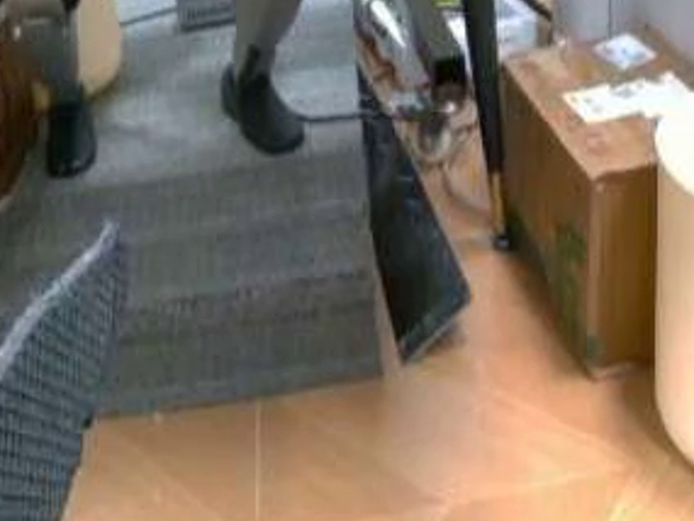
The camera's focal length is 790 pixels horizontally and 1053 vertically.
Input: what is distance of the spot at 524,122 to the camera
Measure in centimeters.
Output: About 102.0 cm.
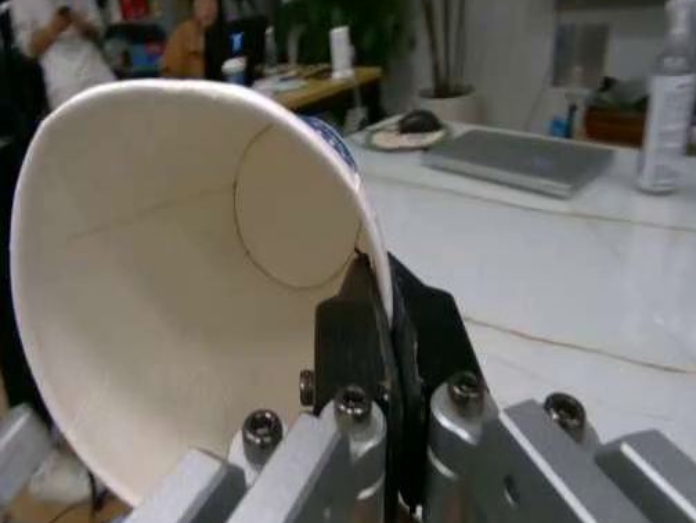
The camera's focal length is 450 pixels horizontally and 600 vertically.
Input: what is distance of the spot at 621,98 to the camera
Measure in centimeters.
Output: About 214.7 cm.
